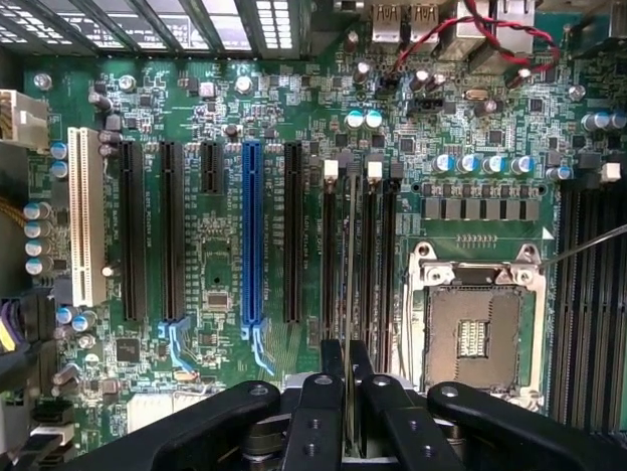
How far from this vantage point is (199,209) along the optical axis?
0.204m

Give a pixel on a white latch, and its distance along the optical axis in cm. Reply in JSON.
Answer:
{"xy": [330, 169], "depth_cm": 18.6}

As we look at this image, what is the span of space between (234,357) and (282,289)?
1.77 inches

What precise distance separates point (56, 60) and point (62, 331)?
13.5cm

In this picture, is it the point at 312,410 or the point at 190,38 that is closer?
the point at 312,410

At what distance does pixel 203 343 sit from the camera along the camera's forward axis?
20.7 cm

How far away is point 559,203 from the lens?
207 millimetres

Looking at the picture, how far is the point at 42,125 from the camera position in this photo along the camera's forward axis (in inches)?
7.54

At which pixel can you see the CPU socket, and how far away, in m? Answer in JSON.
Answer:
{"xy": [472, 337], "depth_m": 0.209}

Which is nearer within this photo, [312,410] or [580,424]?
[312,410]

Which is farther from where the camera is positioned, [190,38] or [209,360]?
[209,360]

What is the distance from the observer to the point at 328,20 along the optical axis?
0.626 feet

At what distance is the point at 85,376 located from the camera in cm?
20.7

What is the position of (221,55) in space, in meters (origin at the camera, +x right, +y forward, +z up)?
(-0.046, 0.197, 0.090)

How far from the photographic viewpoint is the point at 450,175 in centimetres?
20.5

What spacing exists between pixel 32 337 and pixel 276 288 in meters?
0.119

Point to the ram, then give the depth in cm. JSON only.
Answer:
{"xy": [351, 266], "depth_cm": 20.3}

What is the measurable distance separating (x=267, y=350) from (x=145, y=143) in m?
0.124

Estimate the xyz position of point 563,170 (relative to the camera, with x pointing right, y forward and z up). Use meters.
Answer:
(0.126, 0.198, 0.033)

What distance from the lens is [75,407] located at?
8.18 inches
